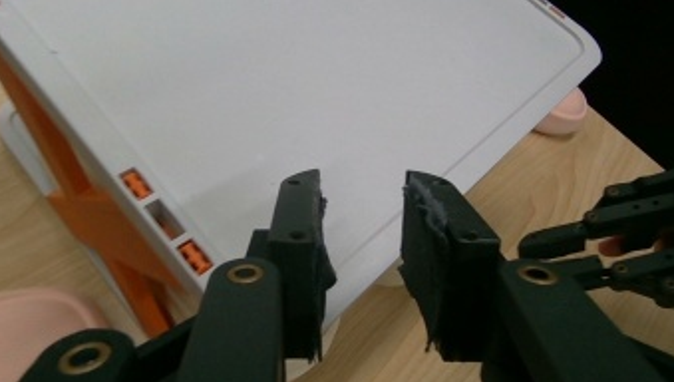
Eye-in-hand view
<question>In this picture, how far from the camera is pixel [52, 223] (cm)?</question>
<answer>26.7 cm</answer>
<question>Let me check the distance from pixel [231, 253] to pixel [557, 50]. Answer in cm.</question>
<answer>19.7 cm</answer>
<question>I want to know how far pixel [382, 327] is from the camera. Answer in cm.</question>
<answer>29.8 cm</answer>
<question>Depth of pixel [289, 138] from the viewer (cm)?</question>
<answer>14.3 cm</answer>
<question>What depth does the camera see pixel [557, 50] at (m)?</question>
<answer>0.223 m</answer>
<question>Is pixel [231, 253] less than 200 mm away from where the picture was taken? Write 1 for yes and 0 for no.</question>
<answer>1</answer>
